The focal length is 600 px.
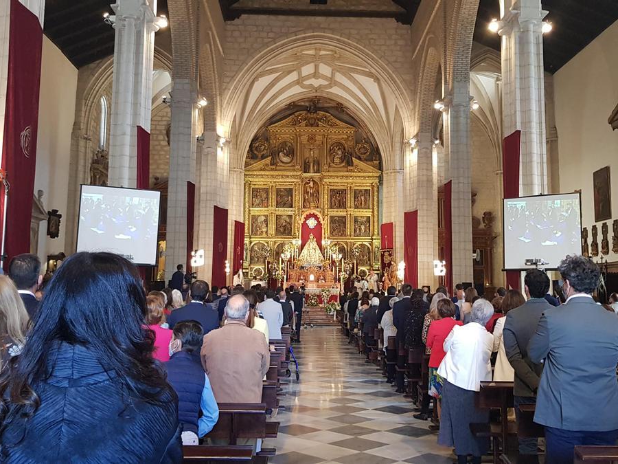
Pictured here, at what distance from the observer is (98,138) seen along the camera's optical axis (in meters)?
21.7

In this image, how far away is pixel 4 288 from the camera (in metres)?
2.28

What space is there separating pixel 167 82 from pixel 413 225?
11926 millimetres

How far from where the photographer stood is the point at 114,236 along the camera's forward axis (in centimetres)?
825

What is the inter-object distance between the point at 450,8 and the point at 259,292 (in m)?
9.72

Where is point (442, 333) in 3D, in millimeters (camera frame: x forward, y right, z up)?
(5490, 1230, -936)

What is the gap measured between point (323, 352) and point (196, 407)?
414 inches

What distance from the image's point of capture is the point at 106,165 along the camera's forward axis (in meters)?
21.2

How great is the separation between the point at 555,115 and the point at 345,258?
46.9ft

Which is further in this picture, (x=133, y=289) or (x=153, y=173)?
(x=153, y=173)

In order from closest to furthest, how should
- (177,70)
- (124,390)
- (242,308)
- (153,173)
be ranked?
(124,390) < (242,308) < (177,70) < (153,173)

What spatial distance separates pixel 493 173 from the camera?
2655 cm

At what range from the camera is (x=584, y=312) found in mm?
3124

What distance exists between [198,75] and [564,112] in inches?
453

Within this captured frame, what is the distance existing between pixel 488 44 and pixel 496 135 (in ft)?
15.7

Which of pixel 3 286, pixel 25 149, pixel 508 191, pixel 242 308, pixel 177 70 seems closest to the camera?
pixel 3 286

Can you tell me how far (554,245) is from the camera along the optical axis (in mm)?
8336

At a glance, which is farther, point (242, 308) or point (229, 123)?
point (229, 123)

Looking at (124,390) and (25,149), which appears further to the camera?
(25,149)

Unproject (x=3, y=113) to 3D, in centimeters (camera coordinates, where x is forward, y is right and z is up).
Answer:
(591, -300, 117)

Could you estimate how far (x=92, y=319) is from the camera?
1.27 m

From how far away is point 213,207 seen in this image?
1907 centimetres

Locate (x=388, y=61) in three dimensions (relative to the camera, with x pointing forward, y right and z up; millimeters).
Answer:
(22295, 2991, 6361)
